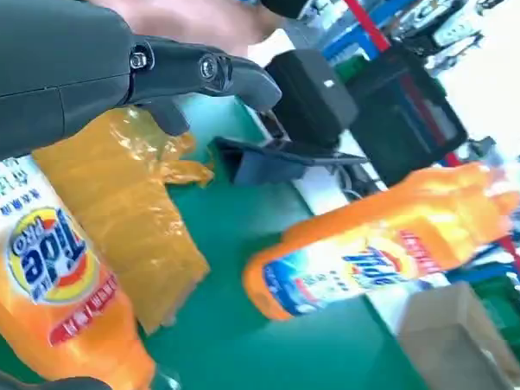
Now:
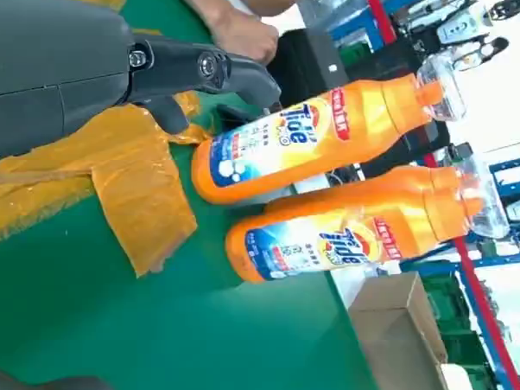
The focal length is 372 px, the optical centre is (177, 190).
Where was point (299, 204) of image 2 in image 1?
[318, 227]
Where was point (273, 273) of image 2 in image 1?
[300, 307]
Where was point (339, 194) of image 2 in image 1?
[360, 209]
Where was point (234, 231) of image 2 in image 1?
[251, 267]
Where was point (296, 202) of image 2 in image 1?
[315, 225]
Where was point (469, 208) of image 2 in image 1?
[505, 204]
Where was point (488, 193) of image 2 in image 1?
out of view
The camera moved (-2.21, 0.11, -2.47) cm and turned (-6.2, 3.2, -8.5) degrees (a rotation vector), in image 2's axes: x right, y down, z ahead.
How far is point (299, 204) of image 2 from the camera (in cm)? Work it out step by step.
Match in image 1: (318, 227)
Lens distortion: small
Without the rotation = (318, 227) rotated by (6.2, -3.2, 8.5) degrees = (290, 205)
Disparity in x = 290 - 299 = -9 px, too small to triangulate
Depth by eye: about 46.8 cm
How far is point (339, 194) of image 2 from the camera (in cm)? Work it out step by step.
Match in image 1: (360, 209)
Lens distortion: small
Without the rotation = (360, 209) rotated by (6.2, -3.2, 8.5) degrees = (333, 193)
Disparity in x = 333 - 339 = -6 px, too small to triangulate
Depth by eye: about 44.8 cm
